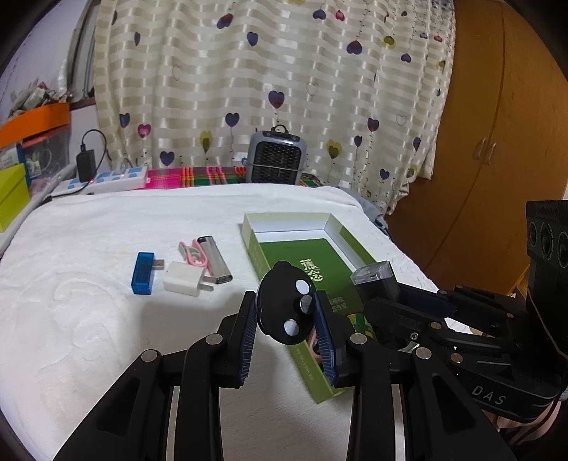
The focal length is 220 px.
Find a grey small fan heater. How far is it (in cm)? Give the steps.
Location: (277, 157)
Edges: (247, 155), (305, 158)
Size in pixels = sqrt((305 - 247)^2 + (158 - 155)^2) = 58 px
Real size ≈ 11.8 cm
Distance from the camera = focal length * real size / size in pixels = 220 * 11.8 / 58 = 44.8 cm
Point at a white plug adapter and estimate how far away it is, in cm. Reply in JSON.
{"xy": [184, 283], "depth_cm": 20.3}
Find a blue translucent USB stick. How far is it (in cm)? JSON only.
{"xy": [143, 272], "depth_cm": 20.1}
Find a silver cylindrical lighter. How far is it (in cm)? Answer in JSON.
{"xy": [214, 262], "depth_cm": 25.1}
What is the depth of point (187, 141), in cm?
57.4
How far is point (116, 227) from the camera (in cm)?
25.5
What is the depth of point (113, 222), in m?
0.262
